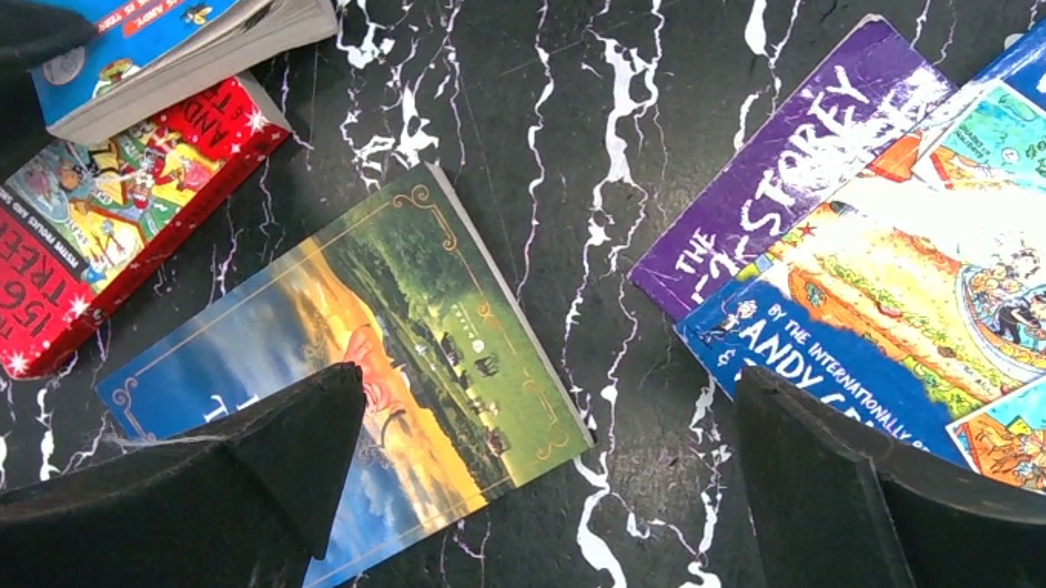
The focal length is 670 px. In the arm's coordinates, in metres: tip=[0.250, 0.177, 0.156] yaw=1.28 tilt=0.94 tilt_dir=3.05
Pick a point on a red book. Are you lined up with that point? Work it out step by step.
Red book: at (40, 257)
Going straight down, the gripper lands at: (641, 353)
Offset right in the picture ≈ -0.301 m
Offset up in the picture ≈ 0.050 m
Picture right, in the arm's axes = (cos(yaw), sin(yaw)) = (cos(1.28), sin(1.28)) = (0.287, 0.958)
Picture up, in the arm's axes = (-sin(yaw), cos(yaw)) = (-0.958, 0.287)
Move = offset right × picture right + offset up × picture up = -0.301 × (0.287, 0.958) + 0.050 × (-0.958, 0.287) = (-0.134, -0.274) m
Target = tip + move = (0.250, 0.177) + (-0.134, -0.274) = (0.116, -0.097) m
Length of the move = √((-0.134)² + (-0.274)²) = 0.305 m
Lined up (within 0.02 m)? 0.305 ≥ 0.02, so no
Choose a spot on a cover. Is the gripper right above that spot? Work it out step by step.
Cover: at (383, 298)
Going straight down, the gripper lands at: (641, 353)
Offset right in the picture ≈ -0.115 m
Offset up in the picture ≈ 0.026 m
Picture right, in the arm's axes = (cos(yaw), sin(yaw)) = (cos(1.28), sin(1.28)) = (0.287, 0.958)
Picture up, in the arm's axes = (-sin(yaw), cos(yaw)) = (-0.958, 0.287)
Move = offset right × picture right + offset up × picture up = -0.115 × (0.287, 0.958) + 0.026 × (-0.958, 0.287) = (-0.058, -0.103) m
Target = tip + move = (0.250, 0.177) + (-0.058, -0.103) = (0.192, 0.074) m
Length of the move = √((-0.058)² + (-0.103)²) = 0.118 m
Lined up (within 0.02 m)? 0.118 ≥ 0.02, so no
